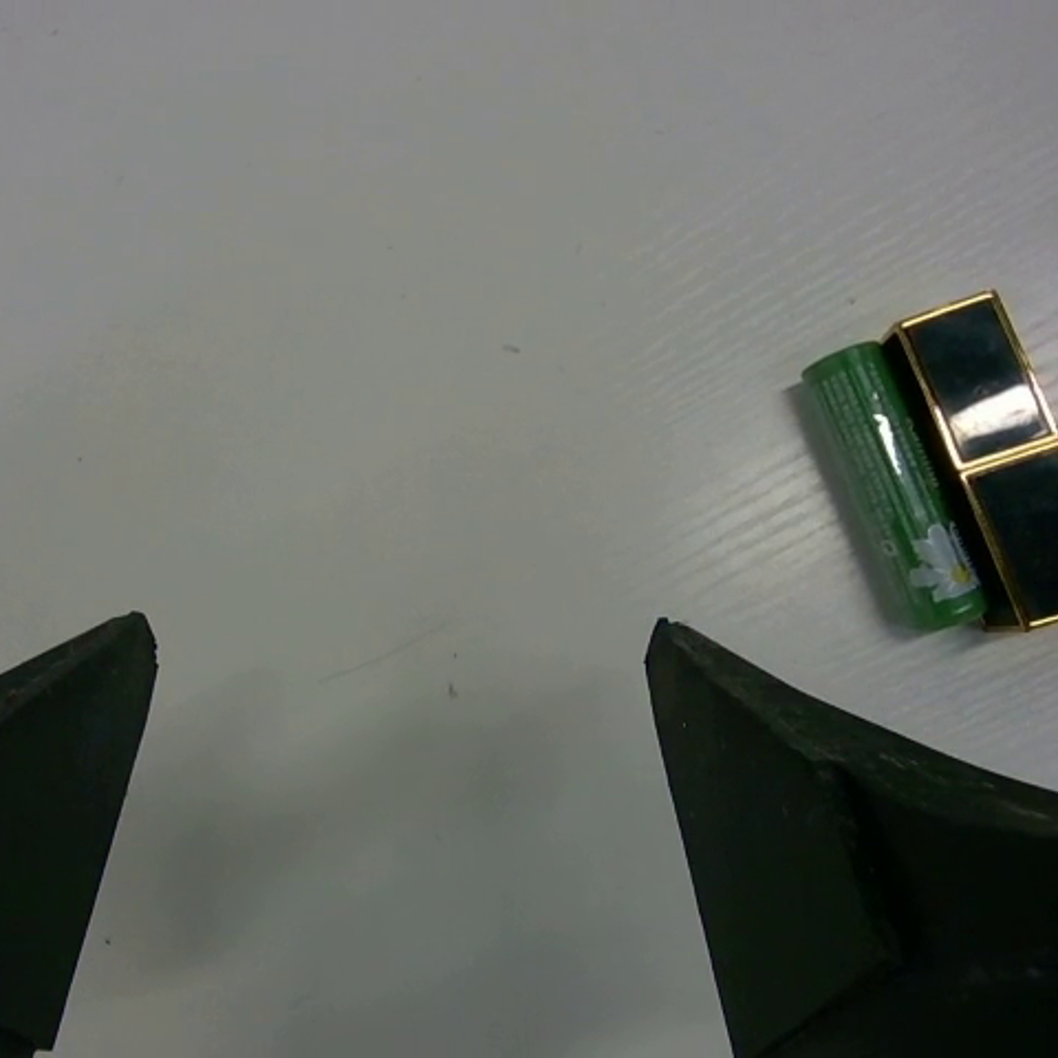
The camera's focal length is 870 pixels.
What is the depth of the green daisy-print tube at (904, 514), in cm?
19.9
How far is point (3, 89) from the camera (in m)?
0.288
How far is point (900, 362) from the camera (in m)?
0.199
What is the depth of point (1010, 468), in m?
0.188
